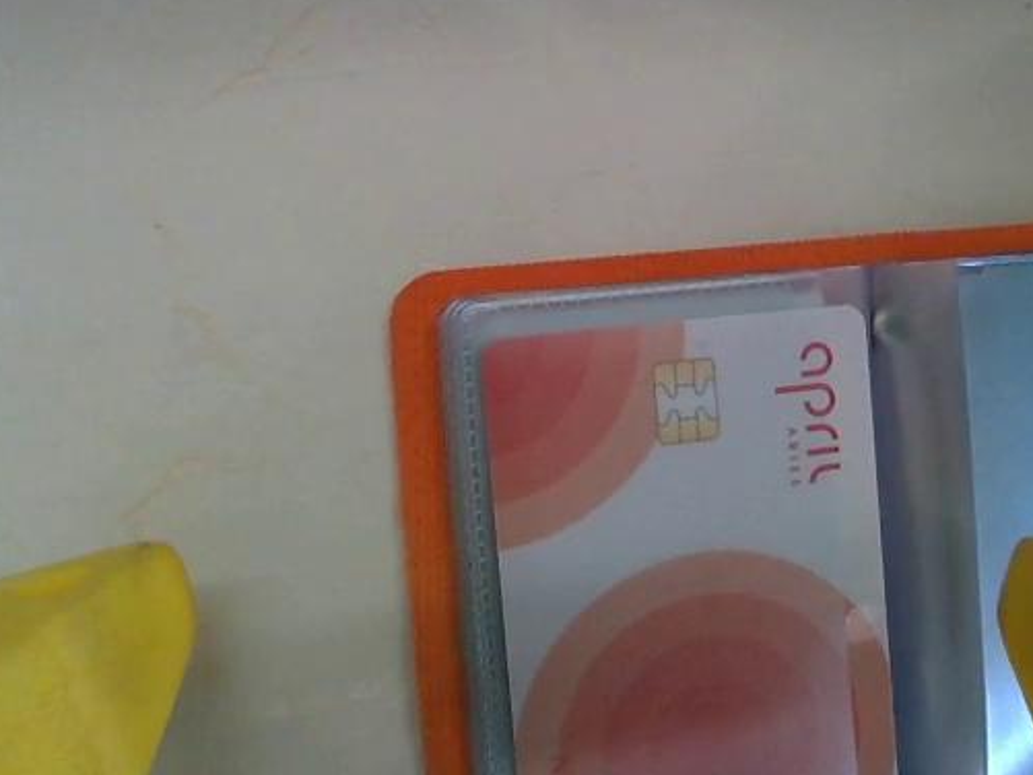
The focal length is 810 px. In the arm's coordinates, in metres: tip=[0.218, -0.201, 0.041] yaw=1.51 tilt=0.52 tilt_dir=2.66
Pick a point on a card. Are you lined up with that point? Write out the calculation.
Card: pixel (683, 462)
Where the gripper would land: (559, 530)
Gap right in the picture ~ 0.019 m
Gap up in the picture ~ 0.008 m
Picture right, in the arm's axes = (cos(yaw), sin(yaw)) = (cos(1.51), sin(1.51)) = (0.061, 0.998)
Picture up, in the arm's axes = (-sin(yaw), cos(yaw)) = (-0.998, 0.061)
Move = gap right * picture right + gap up * picture up = 0.019 * (0.061, 0.998) + 0.008 * (-0.998, 0.061) = (-0.007, 0.019) m
Target = tip + move = (0.218, -0.201) + (-0.007, 0.019) = (0.211, -0.182) m
Distance to move = sqrt((-0.007)**2 + 0.019**2) = 0.02025 m
Lined up (within 0.02 m)? 0.02025 >= 0.02, so no
